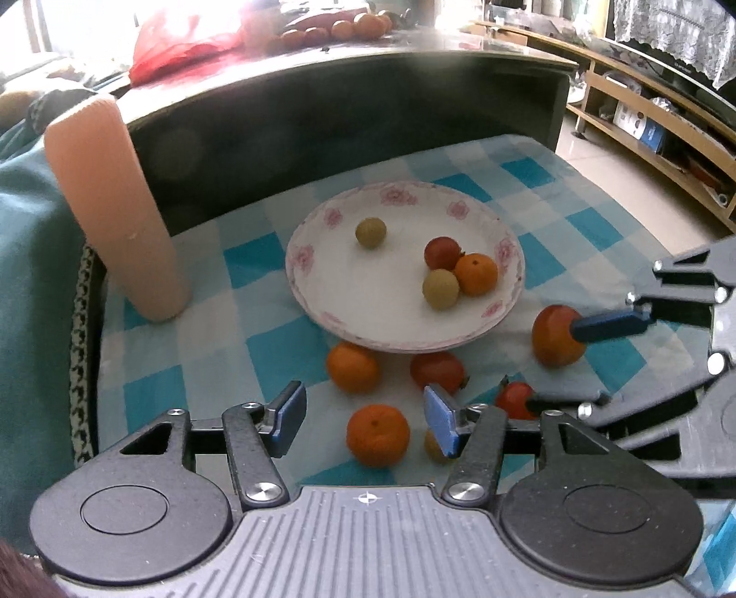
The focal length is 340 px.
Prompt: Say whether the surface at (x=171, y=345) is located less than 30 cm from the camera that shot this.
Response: Yes.

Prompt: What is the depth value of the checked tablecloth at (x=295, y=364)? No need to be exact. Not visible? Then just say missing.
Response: 22 cm.

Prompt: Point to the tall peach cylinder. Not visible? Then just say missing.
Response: (x=115, y=207)

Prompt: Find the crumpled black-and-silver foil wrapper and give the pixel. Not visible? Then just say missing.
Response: missing

